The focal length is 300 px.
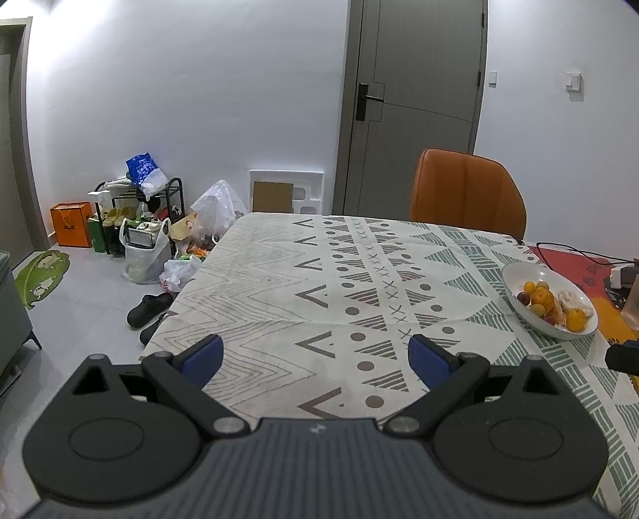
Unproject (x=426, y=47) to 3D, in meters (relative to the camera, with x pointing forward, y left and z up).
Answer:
(1.376, -0.641, 1.276)

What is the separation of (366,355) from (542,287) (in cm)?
36.5

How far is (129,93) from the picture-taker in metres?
1.440

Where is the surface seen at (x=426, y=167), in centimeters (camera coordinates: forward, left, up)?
(82.9, -31.9, 27.7)

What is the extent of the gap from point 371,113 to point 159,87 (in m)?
1.330

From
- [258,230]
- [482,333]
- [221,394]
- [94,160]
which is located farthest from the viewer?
[94,160]

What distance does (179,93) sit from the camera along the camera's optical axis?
58.67 inches

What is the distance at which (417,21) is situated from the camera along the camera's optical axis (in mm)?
1293

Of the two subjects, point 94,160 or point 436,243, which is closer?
point 436,243

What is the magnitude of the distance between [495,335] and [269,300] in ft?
1.021

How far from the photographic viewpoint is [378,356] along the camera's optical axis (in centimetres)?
31.6

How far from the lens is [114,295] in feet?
4.690

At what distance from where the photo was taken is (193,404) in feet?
0.210

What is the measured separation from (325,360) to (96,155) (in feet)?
7.366

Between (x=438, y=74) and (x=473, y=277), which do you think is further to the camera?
(x=438, y=74)

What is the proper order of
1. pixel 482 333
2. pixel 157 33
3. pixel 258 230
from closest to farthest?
pixel 482 333, pixel 258 230, pixel 157 33

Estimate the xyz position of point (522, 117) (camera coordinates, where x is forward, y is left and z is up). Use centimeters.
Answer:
(114.9, -104.1, 73.5)

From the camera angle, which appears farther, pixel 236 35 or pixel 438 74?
pixel 438 74

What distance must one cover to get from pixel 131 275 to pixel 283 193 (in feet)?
3.496

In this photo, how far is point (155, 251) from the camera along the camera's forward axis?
1516 millimetres

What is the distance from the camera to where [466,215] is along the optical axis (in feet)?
3.045

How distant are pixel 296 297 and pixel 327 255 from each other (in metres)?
0.130

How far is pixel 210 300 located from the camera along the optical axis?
0.375 m
